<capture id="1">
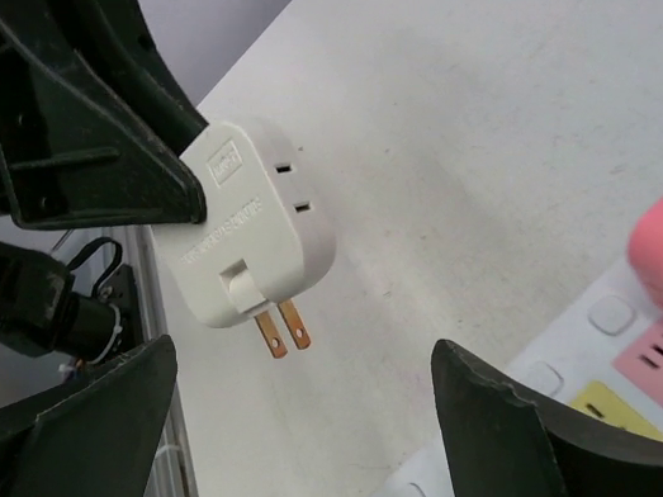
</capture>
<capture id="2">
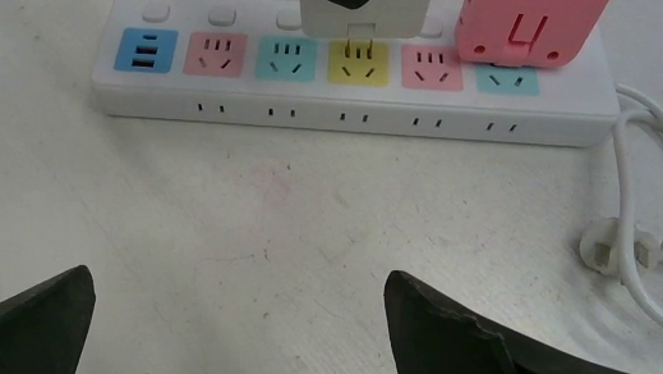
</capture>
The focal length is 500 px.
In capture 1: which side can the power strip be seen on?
right
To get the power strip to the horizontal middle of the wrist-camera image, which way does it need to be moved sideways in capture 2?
right
